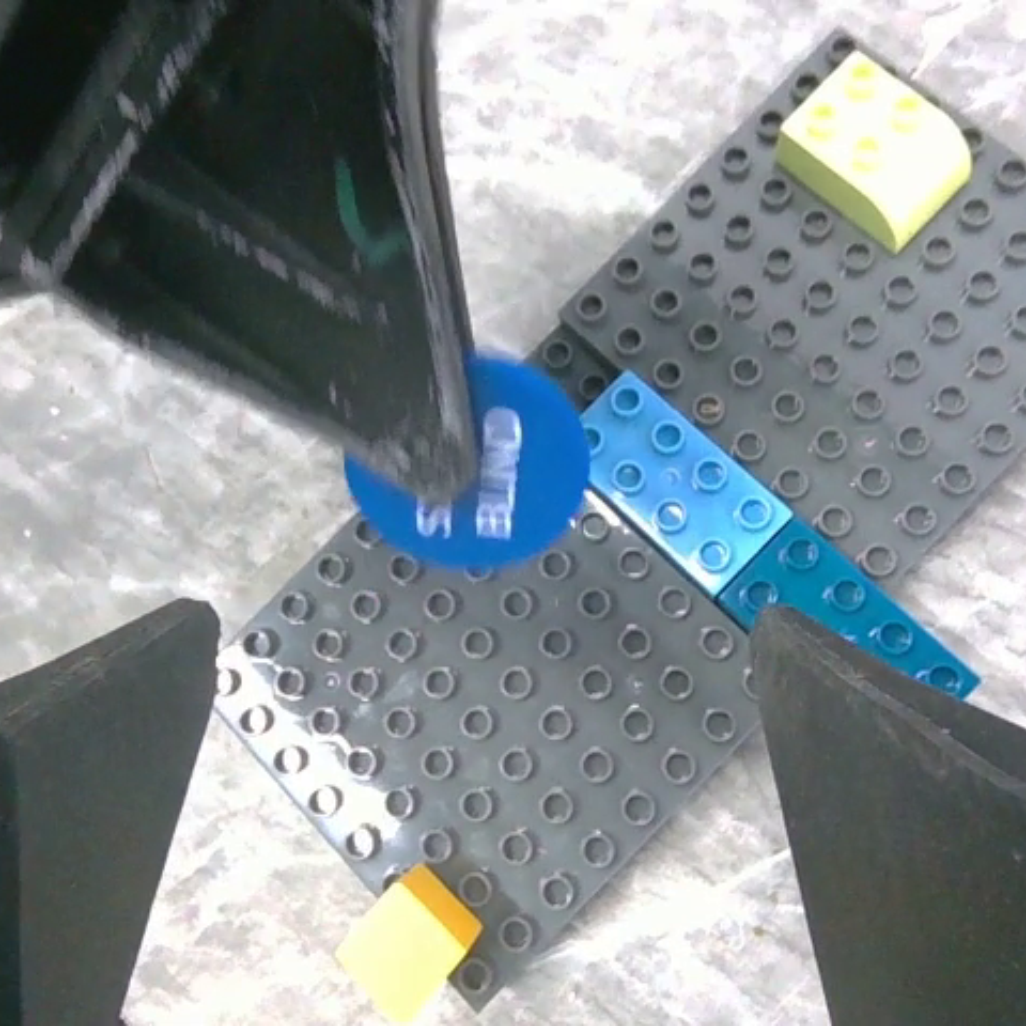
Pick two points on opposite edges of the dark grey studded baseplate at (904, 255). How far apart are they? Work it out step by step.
Physical size ≈ 12.2 cm
Edge pixels: (740, 457), (997, 142)
Size in the image = √((997 - 740)² + (457 - 142)²) = 407 px
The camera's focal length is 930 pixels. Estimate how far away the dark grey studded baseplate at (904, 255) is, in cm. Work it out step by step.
Depth = focal length · physical size / size in the image = 930 · 12.2 / 407 = 27.9 cm
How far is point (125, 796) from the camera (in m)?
0.12
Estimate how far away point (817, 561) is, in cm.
25.2
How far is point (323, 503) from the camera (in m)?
0.31
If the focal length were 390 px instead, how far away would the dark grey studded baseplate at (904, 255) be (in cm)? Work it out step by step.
Depth = focal length · physical size / size in the image = 390 · 12.2 / 407 = 11.7 cm
